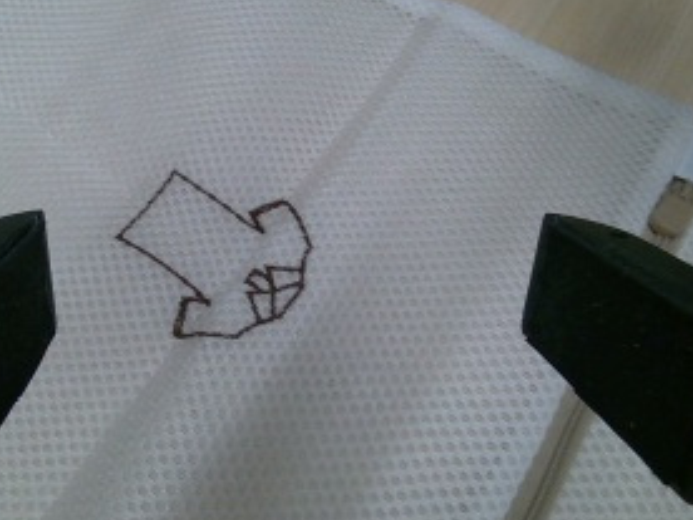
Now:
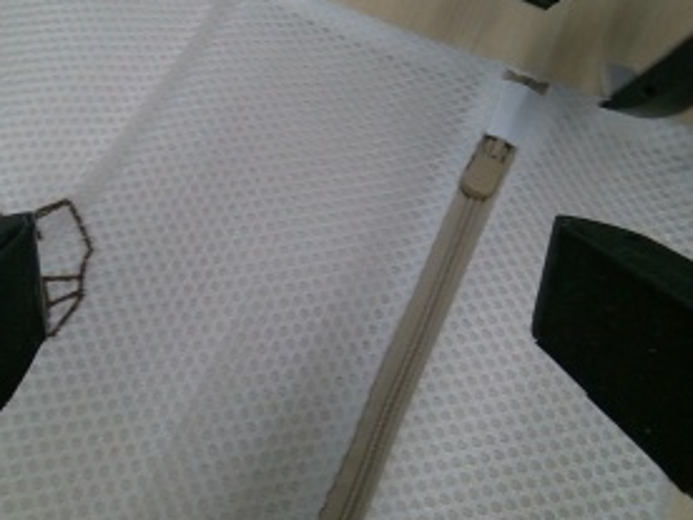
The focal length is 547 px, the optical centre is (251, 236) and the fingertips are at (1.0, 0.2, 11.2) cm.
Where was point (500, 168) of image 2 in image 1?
[689, 209]
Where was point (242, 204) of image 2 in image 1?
[442, 220]
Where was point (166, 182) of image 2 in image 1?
[374, 193]
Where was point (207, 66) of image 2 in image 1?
[408, 90]
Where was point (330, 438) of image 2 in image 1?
[516, 453]
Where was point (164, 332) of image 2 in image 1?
[376, 326]
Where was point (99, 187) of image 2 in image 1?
[315, 191]
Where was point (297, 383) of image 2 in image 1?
[493, 385]
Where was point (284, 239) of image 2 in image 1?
[482, 255]
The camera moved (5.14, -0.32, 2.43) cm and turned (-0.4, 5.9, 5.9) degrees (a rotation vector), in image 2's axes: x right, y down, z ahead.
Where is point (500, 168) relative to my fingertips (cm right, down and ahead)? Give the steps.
In image 1: (689, 209)
Lens distortion: small
Corrected for the turn = (689, 209) rotated by (0.4, -5.9, -5.9) degrees = (599, 168)
Parallax in x = 599 − 500 = 99 px
Pixels from centre = 599 − 251 = 348 px
Depth = (focal length × move right − pixels from centre × move ahead) / parallax = (547 × 5.14 − 348 × 2.43) / 99 = (2811.58 − 845.64) / 99 = 1965.94 / 99 = 19.9 cm
Right of the camera = (x − centre x) × depth / focal length = (500 − 251) × 19.9 / 547 = 9.1 cm
Down from the camera = (y − centre y) × depth / focal length = (168 − 236) × 19.9 / 547 = -2.5 cm
From the fingertips = (right, down, depth) − fingertips = (9.1, -2.5, 19.9) − (1.0, 0.2, 11.2) = (8.1, -2.7, 8.7) cm
Between the fingers? no
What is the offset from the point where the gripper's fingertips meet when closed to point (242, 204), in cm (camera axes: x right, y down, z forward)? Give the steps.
In image 1: (442, 220)
Lens distortion: small
Corrected for the turn = (442, 220) rotated by (0.4, -5.9, -5.9) degrees = (378, 201)
Parallax in x = 378 − 242 = 136 px
Pixels from centre = 378 − 251 = 127 px
Depth = (focal length × move right − pixels from centre × move ahead) / parallax = (547 × 5.14 − 127 × 2.43) / 136 = (2811.58 − 308.61) / 136 = 2502.97 / 136 = 18.4 cm
Right of the camera = (x − centre x) × depth / focal length = (242 − 251) × 18.4 / 547 = -0.3 cm
Down from the camera = (y − centre y) × depth / focal length = (204 − 236) × 18.4 / 547 = -1.1 cm
From the fingertips = (right, down, depth) − fingertips = (-0.3, -1.1, 18.4) − (1.0, 0.2, 11.2) = (-1.3, -1.3, 7.2) cm
Between the fingers? no
